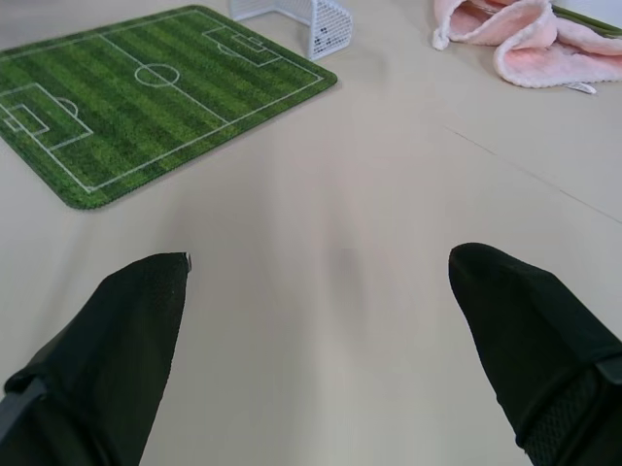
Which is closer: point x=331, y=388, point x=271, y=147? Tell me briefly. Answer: Point x=331, y=388 is nearer the lens.
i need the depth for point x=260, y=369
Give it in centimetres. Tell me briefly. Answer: Roughly 16.4 centimeters from the viewpoint.
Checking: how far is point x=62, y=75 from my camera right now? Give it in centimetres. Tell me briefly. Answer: It's 28.1 centimeters away.
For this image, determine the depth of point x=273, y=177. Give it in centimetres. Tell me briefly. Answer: Roughly 23.9 centimeters.
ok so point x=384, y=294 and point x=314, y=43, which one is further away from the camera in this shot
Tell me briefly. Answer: Looks like point x=314, y=43.
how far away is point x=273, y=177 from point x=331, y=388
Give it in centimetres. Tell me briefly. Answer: Somewhere around 13.0 centimeters.
